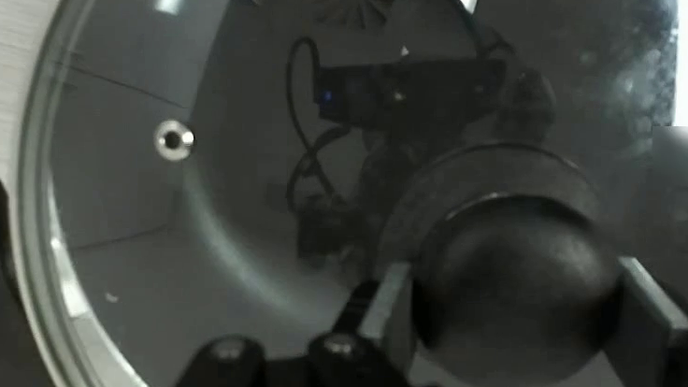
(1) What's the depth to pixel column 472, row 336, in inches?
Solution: Approximately 5.9 inches.
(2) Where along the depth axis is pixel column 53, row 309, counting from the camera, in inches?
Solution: 8.1 inches.
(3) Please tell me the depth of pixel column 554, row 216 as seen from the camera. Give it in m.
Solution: 0.152 metres, roughly.
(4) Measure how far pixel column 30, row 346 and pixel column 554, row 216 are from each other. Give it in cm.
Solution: 17.8 centimetres or so.
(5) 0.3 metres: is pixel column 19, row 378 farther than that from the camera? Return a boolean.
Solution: False
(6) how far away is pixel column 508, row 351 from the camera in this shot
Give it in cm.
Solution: Pixel column 508, row 351 sits about 15.0 centimetres away.
